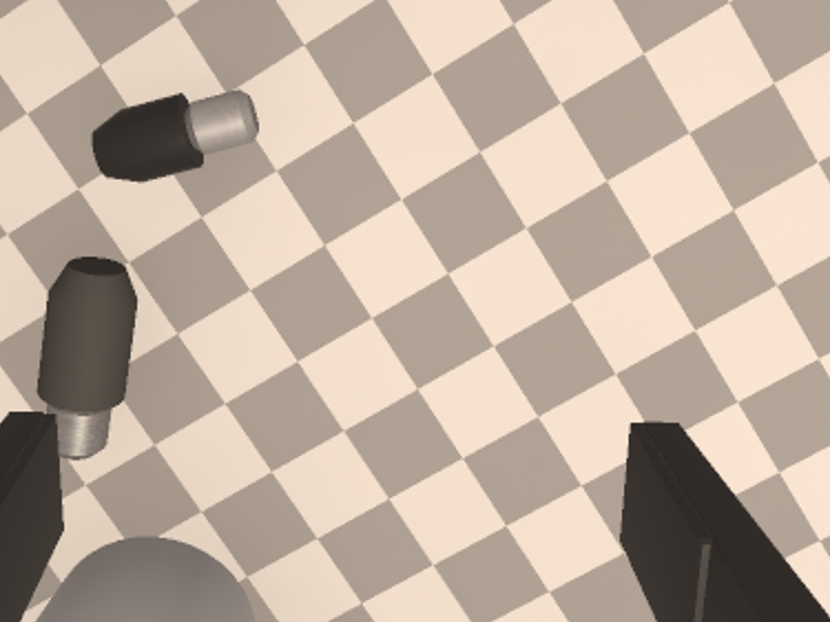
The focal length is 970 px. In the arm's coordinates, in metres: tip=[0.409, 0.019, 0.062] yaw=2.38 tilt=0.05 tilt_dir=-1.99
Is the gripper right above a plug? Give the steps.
Plug: at (87, 350)
Going straight down, the gripper lands at: (347, 316)
Error right in the image ~ -0.055 m
Error up in the image ~ -0.003 m
Image right, in the arm's axes = (cos(yaw), sin(yaw)) = (cos(2.38), sin(2.38)) = (-0.724, 0.690)
Image up, in the arm's axes = (-sin(yaw), cos(yaw)) = (-0.690, -0.724)
Move = error right * image right + error up * image up = -0.055 * (-0.724, 0.690) + (-0.003) * (-0.690, -0.724) = (0.042, -0.036) m
New position = tip + move = (0.409, 0.019) + (0.042, -0.036) = (0.451, -0.017) m
Length of the move = sqrt(0.042**2 + (-0.036)**2) = 0.055 m
Lined up (within 0.02 m)? 0.055 >= 0.02, so no
